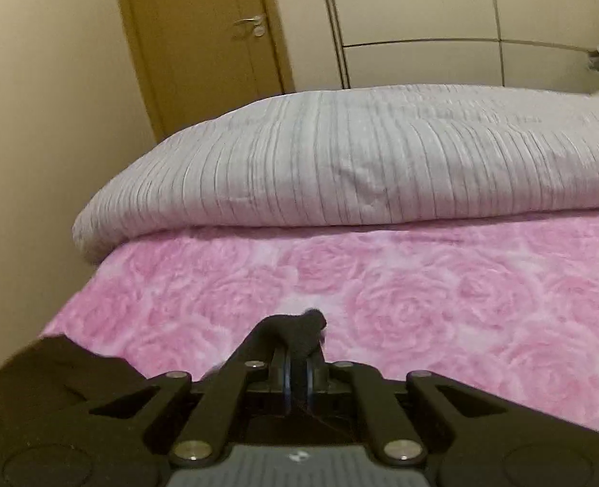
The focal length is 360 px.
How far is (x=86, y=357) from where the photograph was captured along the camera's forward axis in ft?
1.09

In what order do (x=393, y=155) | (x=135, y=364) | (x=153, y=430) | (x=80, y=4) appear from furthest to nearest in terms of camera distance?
(x=80, y=4), (x=393, y=155), (x=135, y=364), (x=153, y=430)

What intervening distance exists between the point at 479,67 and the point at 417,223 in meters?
1.57

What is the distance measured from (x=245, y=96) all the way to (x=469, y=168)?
5.184 ft

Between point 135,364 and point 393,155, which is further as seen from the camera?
point 393,155

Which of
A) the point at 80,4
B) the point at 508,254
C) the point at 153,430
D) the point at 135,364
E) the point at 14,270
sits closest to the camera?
the point at 153,430

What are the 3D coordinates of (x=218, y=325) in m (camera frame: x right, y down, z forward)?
(-0.090, 0.090, 0.386)

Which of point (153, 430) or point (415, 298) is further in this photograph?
point (415, 298)

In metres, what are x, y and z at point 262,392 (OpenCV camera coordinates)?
(-0.010, 0.041, 0.094)

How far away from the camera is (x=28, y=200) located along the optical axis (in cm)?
112.9

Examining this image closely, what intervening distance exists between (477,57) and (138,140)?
73.58 inches

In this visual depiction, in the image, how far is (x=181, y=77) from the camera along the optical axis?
1.75 m

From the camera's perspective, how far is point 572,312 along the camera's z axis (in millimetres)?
299

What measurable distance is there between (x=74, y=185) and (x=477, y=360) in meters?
1.64

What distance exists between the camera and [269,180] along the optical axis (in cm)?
50.8

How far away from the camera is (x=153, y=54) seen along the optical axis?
1.69m

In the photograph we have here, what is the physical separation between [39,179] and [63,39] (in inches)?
27.06

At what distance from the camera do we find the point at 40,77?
3.663ft

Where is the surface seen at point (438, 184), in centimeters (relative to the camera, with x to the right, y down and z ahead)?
(18.9, -8.1, 46.2)

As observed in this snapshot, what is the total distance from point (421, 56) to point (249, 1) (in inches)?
35.87

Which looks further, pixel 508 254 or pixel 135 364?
pixel 508 254

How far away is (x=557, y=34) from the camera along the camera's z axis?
4.340 ft

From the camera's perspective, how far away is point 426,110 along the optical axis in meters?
0.60
